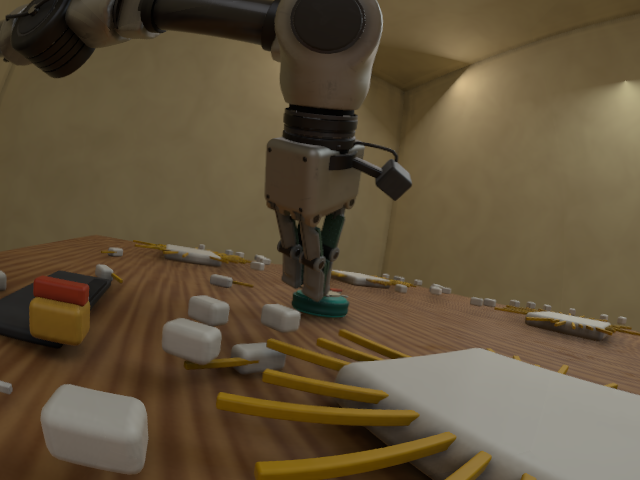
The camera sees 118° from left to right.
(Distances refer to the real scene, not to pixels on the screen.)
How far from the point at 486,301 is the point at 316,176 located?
1.728ft

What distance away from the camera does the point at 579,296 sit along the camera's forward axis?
1373 millimetres

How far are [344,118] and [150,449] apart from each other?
9.35 inches

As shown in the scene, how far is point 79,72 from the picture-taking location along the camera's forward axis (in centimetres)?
165.4

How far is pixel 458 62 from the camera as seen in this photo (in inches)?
92.50

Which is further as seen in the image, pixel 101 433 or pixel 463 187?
pixel 463 187

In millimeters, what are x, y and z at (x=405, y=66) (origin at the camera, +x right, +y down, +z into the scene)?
(839, -1702, 2646)

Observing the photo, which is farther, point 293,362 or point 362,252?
point 362,252

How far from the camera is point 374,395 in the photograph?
0.365 ft

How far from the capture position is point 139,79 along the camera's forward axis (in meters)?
1.907

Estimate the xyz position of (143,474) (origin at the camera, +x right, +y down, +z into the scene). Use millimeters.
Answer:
(-53, 70, 63)

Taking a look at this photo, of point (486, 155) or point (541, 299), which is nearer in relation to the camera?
point (541, 299)

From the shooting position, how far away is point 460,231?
229.4cm

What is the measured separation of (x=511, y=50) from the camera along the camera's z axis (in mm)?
1916

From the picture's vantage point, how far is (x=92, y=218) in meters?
1.835

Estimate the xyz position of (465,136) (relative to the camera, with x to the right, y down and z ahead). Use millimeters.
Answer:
(1237, -880, 2346)

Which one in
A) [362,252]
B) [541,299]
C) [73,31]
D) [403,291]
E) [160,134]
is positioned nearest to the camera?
[73,31]

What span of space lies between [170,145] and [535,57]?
2.918 metres

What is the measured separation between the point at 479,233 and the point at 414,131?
4.413 feet

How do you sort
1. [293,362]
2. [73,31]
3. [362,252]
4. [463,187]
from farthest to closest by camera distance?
[362,252] > [463,187] > [73,31] > [293,362]

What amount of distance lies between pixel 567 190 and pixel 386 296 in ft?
5.679

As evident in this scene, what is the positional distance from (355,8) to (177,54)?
2573 mm

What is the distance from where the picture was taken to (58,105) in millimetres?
1609
